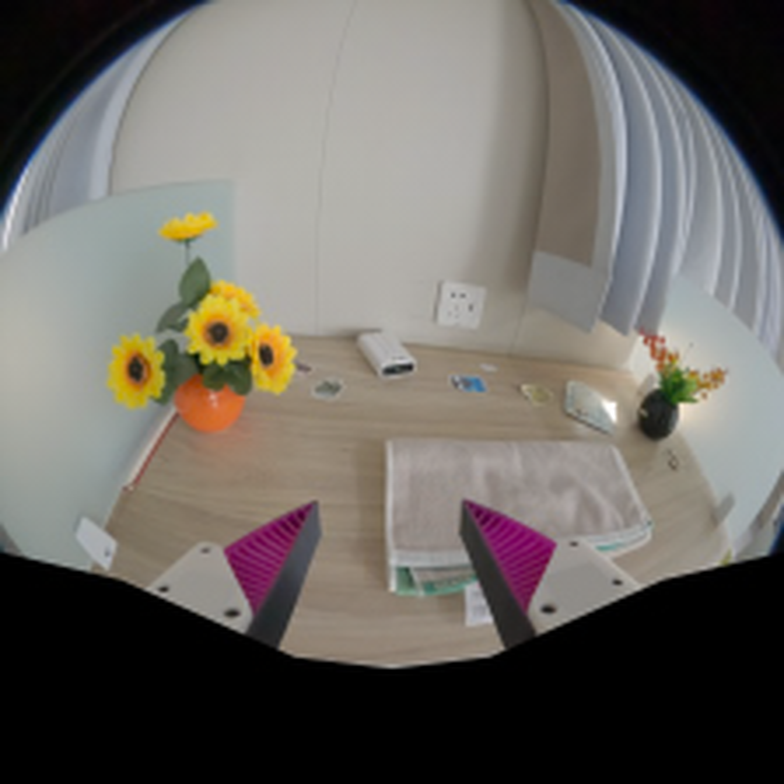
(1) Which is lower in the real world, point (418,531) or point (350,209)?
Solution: Point (418,531) is lower.
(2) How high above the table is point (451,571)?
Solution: Its height is 0.019 m.
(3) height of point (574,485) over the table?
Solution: Its height is 0.021 m.
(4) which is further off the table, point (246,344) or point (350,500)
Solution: Point (246,344) is higher.
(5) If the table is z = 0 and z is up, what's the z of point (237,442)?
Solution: Its height is 0.000 m.
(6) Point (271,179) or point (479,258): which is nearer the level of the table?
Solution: It's point (479,258).
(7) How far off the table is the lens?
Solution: The camera is at 0.285 m.
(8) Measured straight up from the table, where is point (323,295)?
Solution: Its height is 0.089 m.
